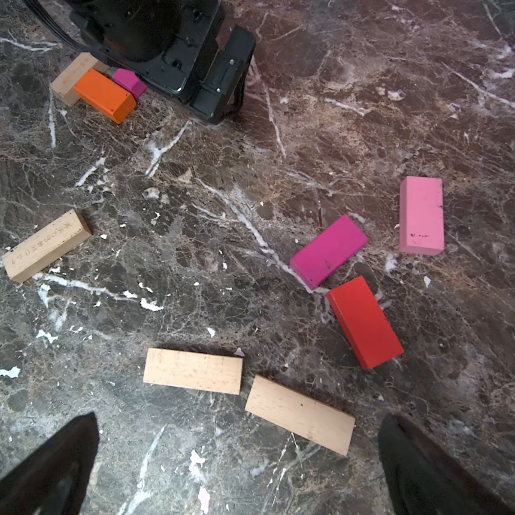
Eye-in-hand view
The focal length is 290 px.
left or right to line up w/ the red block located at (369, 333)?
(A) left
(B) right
(B) right
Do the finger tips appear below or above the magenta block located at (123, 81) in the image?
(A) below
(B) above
(A) below
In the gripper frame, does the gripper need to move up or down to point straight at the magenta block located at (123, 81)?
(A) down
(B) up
(B) up
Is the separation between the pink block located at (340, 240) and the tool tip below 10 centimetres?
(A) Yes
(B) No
(B) No
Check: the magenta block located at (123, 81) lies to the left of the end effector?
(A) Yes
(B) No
(A) Yes
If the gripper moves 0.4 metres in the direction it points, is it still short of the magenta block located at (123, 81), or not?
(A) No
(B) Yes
(A) No
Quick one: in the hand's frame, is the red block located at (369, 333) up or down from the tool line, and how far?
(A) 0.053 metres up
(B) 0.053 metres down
(B) 0.053 metres down
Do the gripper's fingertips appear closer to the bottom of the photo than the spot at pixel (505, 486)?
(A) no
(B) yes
(A) no
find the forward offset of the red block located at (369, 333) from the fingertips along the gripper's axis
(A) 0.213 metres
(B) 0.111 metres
(B) 0.111 metres
